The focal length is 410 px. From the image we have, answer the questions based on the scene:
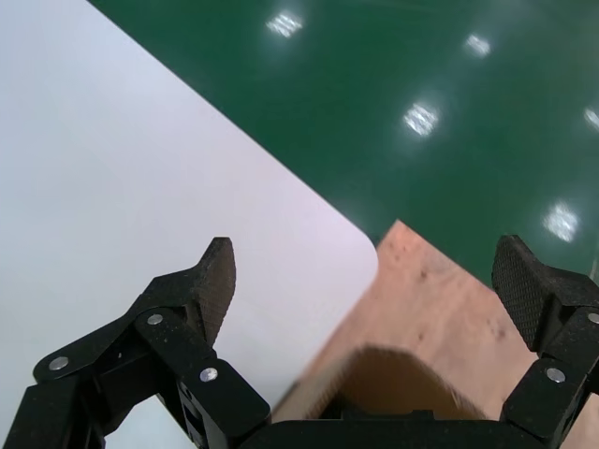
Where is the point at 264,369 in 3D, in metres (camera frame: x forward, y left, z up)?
(0.429, 0.036, -0.151)

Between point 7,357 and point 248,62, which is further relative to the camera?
point 248,62

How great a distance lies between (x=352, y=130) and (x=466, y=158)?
0.18 metres

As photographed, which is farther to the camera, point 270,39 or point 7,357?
point 270,39

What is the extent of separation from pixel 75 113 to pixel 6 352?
0.902 feet

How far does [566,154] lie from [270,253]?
499 mm

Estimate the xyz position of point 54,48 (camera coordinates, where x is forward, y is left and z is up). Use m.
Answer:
(0.547, 0.307, 0.223)

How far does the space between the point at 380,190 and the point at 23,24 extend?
1.650 ft

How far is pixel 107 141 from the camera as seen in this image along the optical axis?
0.51 metres

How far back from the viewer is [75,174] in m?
0.48

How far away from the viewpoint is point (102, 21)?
57.6 cm

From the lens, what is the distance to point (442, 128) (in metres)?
0.60

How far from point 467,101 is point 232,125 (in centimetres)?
37.0

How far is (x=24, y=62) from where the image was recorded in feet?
1.75

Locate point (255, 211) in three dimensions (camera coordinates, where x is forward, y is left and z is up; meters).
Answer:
(0.501, 0.051, 0.015)

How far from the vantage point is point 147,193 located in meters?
0.49

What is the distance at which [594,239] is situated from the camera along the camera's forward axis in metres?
0.56

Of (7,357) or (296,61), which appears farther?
(296,61)

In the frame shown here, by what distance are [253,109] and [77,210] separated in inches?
9.88

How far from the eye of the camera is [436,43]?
668mm

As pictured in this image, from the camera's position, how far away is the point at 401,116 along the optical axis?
603 millimetres
